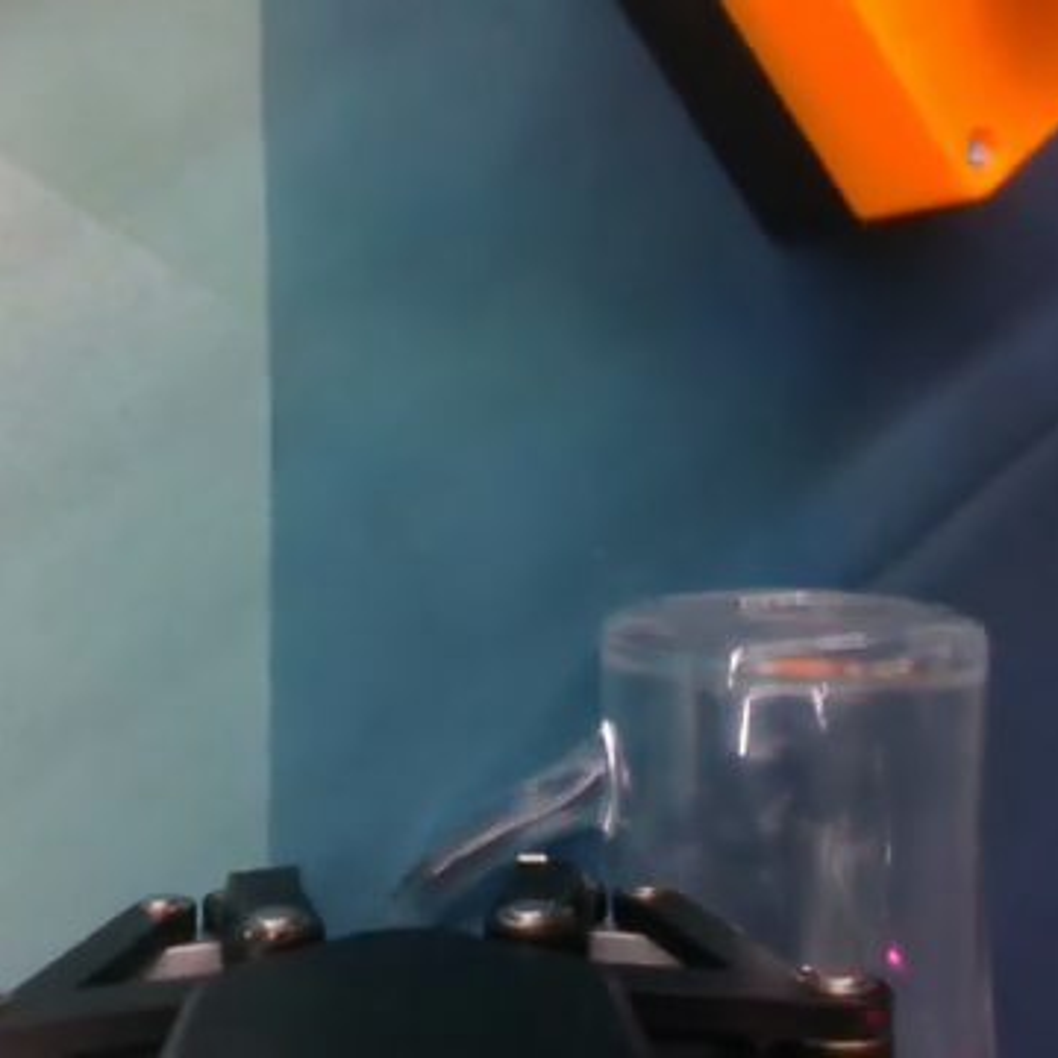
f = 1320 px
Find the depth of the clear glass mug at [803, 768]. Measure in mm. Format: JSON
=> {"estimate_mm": 275}
